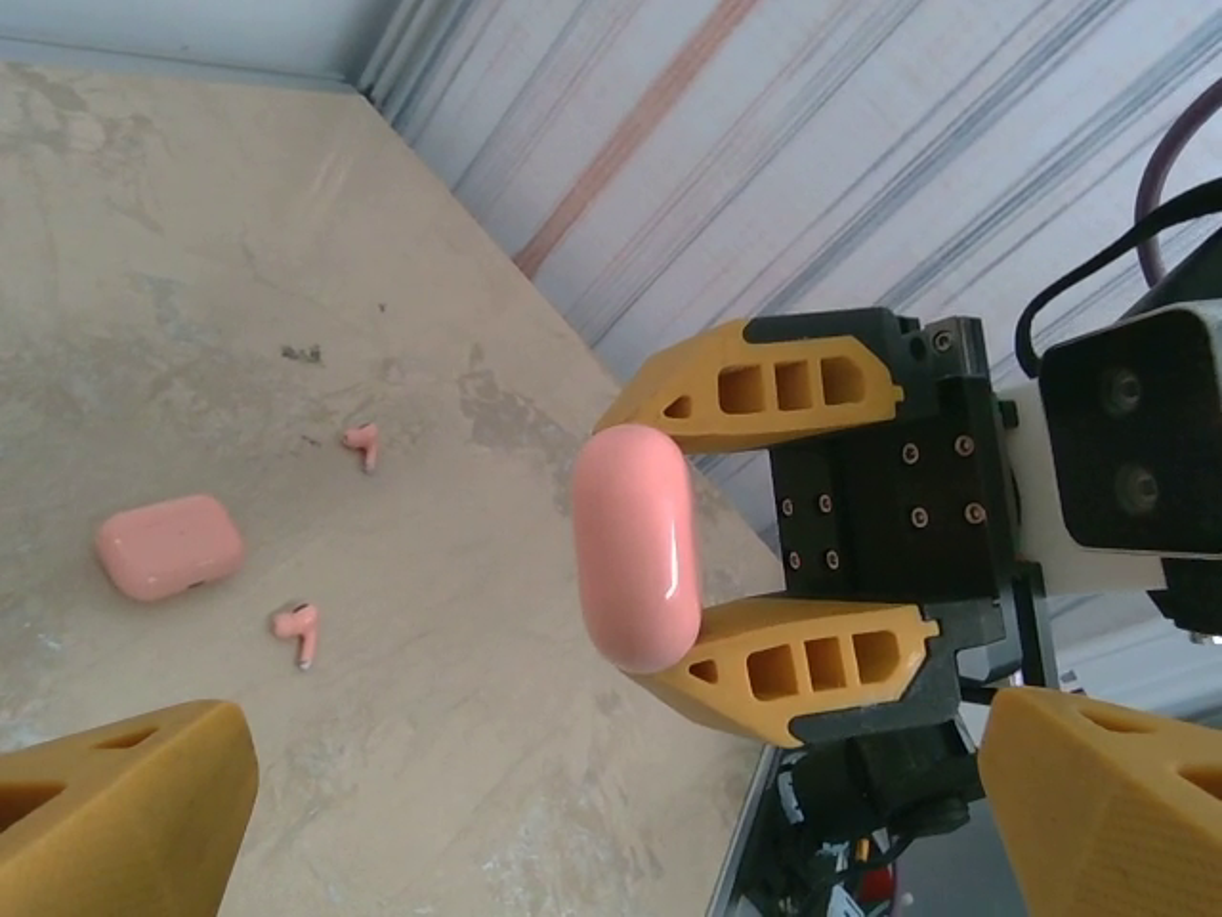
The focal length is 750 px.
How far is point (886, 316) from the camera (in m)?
0.170
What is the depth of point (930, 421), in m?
0.182
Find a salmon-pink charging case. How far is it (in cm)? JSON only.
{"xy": [176, 545], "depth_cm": 34.7}
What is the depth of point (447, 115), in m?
0.820
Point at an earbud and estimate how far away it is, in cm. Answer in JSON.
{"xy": [294, 621], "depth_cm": 37.3}
